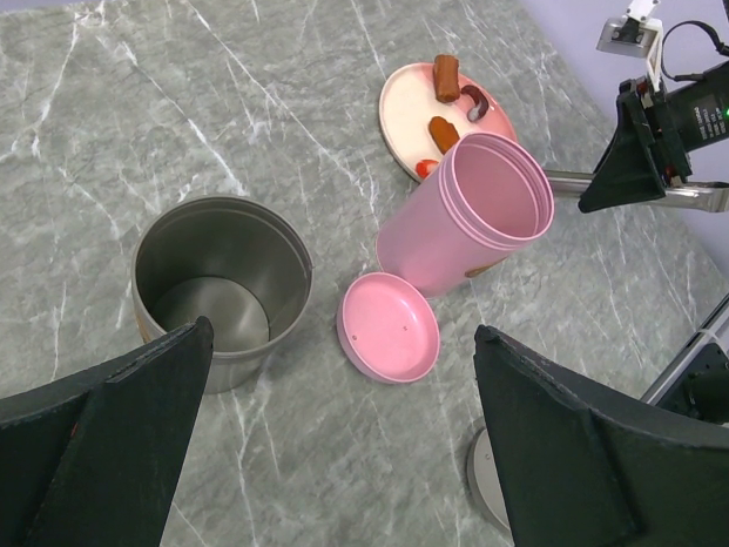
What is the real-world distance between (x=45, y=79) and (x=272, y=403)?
0.38m

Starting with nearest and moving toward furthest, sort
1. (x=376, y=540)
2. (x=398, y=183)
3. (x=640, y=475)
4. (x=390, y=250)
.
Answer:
(x=640, y=475)
(x=376, y=540)
(x=390, y=250)
(x=398, y=183)

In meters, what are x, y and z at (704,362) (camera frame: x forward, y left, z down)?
(0.633, -0.472, 0.123)

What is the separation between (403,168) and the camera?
1.841 ft

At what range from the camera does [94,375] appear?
9.7 centimetres

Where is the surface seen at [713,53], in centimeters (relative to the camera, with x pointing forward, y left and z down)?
(67.6, -51.1, -32.3)

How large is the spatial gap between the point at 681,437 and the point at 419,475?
40.5 cm

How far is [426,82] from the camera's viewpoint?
62.2 centimetres

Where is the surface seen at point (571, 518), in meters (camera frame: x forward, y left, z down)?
(0.081, -0.037, 0.044)

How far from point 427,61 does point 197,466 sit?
0.58 metres

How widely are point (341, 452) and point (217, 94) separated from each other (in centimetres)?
39.4

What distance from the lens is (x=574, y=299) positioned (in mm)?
590

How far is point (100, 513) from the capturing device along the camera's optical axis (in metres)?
0.09

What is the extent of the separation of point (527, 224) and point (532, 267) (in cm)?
17.2

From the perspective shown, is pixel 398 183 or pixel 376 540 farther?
pixel 398 183

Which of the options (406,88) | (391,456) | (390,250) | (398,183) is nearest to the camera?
(391,456)

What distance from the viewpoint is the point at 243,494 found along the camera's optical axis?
0.37 m

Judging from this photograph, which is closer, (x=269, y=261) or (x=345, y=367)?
(x=269, y=261)

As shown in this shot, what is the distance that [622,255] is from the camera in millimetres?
659

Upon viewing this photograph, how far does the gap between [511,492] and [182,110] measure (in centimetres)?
48.4

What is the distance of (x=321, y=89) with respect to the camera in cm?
55.9

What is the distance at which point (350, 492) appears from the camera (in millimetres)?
402

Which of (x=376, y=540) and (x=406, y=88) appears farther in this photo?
(x=406, y=88)
